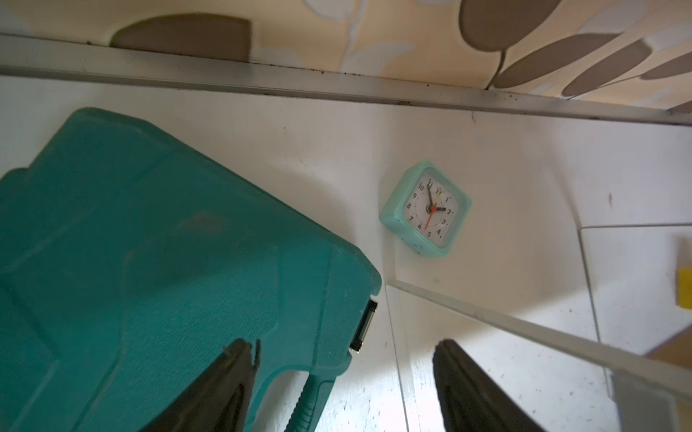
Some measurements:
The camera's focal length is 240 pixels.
Estimate how far the mint-green square alarm clock sits to the left or right of the gripper tips. No need to be exact.
right 70 mm
How far forward until the jaws are level with the mint-green square alarm clock? No need to be exact.
125 mm
